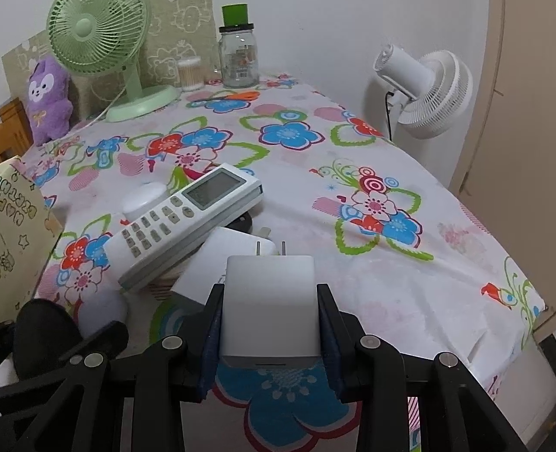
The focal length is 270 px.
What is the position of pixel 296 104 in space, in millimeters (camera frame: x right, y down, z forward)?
(31, -202, 410)

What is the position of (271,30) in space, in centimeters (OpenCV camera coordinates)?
(-1.1, -49.8, 54.6)

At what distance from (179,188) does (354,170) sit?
0.588ft

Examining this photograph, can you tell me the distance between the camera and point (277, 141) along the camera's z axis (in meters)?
0.313

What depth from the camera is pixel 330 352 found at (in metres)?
0.082

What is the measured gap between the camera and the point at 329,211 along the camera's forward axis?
21.8 cm

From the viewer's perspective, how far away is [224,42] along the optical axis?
43.6cm

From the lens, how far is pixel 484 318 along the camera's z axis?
13.5 cm

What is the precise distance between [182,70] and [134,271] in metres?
0.526

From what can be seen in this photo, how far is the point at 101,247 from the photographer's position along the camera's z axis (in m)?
0.198

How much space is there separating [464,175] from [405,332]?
1245 millimetres

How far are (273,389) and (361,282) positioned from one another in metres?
0.089

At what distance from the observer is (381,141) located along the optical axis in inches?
12.36

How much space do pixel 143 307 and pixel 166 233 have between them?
0.180 feet

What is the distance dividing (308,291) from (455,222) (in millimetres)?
183

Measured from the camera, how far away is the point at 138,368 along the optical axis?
6.5 centimetres

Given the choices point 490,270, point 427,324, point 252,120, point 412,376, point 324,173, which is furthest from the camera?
point 252,120

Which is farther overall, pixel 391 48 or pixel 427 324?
pixel 391 48

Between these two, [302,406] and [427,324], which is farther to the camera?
[427,324]

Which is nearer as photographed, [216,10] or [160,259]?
[160,259]

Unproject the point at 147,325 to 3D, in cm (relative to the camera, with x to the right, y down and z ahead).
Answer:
(-8.4, 6.5, 15.0)

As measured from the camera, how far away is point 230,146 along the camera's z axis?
30.8cm

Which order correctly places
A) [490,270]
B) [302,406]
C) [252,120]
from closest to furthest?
[302,406], [490,270], [252,120]
